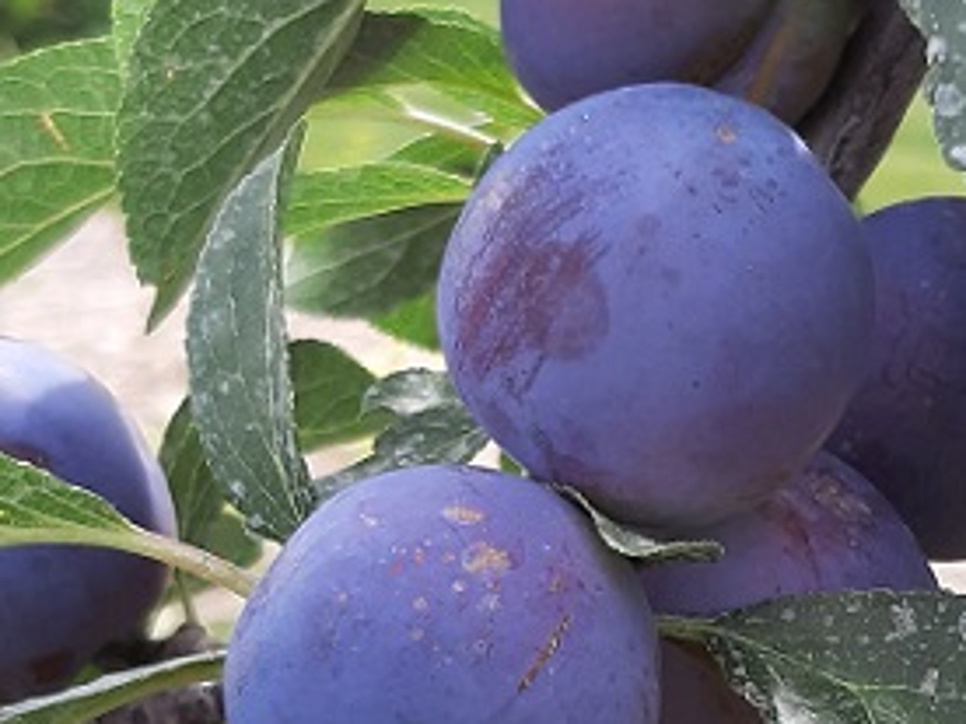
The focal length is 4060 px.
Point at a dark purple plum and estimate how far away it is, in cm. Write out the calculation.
Location: (659, 302)
Edge pixels: (596, 92), (719, 519)
Apparent size = √((719 - 596)² + (519 - 92)²) = 444 px
Real size ≈ 4.0 cm
Depth = focal length · real size / apparent size = 4060 · 4.0 / 444 = 36.6 cm
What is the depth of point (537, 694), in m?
0.363
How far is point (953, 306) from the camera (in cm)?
42.3
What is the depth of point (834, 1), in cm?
41.1
